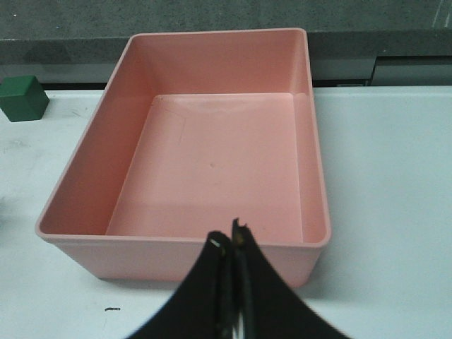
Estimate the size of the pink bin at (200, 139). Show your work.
Real span ~ 23.5 cm
Edge pixels: (72, 157), (320, 157)
Span in pixels = 320 - 72 = 248 px
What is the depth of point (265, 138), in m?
0.470
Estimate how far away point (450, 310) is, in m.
0.313
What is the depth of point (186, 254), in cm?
28.9
